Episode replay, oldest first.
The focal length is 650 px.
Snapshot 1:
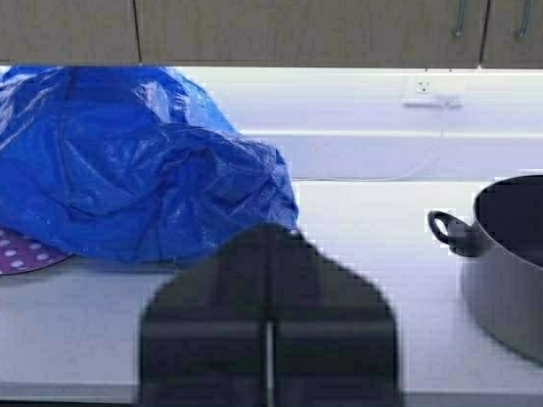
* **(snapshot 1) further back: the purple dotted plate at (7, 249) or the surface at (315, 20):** the purple dotted plate at (7, 249)
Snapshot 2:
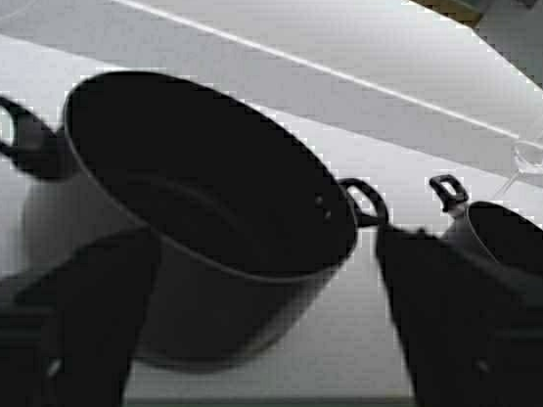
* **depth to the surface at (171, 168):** 70cm
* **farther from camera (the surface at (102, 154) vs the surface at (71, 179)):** the surface at (102, 154)
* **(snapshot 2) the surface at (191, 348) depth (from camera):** 51cm
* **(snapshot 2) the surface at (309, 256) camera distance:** 67cm
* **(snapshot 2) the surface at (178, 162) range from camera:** 70cm
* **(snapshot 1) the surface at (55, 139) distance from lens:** 83cm
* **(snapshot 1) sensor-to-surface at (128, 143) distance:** 83cm
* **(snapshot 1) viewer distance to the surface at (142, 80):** 90cm
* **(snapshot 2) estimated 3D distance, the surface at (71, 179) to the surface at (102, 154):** 16cm
